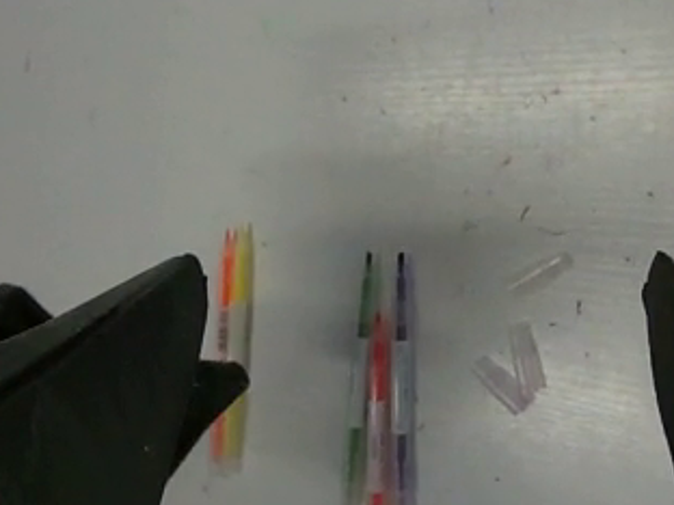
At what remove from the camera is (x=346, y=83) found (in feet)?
1.527

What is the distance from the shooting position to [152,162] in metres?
0.558

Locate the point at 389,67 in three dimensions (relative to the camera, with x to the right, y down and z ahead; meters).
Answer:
(0.028, -0.099, 0.449)

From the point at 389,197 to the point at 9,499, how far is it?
36.9 cm

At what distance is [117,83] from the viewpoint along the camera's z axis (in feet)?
1.879

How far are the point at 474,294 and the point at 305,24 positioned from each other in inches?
7.15

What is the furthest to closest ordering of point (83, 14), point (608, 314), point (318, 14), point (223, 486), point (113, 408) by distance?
point (83, 14), point (223, 486), point (318, 14), point (608, 314), point (113, 408)

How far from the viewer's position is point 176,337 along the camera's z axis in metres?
0.141

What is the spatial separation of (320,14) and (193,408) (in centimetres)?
22.7

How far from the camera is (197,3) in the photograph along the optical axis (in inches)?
20.81

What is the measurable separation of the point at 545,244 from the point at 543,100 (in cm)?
7.0

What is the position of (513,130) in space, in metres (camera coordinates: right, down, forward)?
(0.087, -0.060, 0.409)

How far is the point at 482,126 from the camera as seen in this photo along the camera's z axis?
0.418m

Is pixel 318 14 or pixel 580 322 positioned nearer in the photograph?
pixel 580 322

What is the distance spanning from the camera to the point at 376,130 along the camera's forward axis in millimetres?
456

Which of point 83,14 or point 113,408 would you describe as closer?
point 113,408

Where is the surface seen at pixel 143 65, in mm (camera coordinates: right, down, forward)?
(-123, -121, 558)

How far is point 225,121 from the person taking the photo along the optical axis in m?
0.519

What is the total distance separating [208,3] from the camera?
0.524 m

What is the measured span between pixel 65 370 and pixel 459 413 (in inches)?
13.86

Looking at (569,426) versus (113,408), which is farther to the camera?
(569,426)

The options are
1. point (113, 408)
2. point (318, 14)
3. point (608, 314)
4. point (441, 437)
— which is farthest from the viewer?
point (318, 14)

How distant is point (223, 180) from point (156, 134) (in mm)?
65
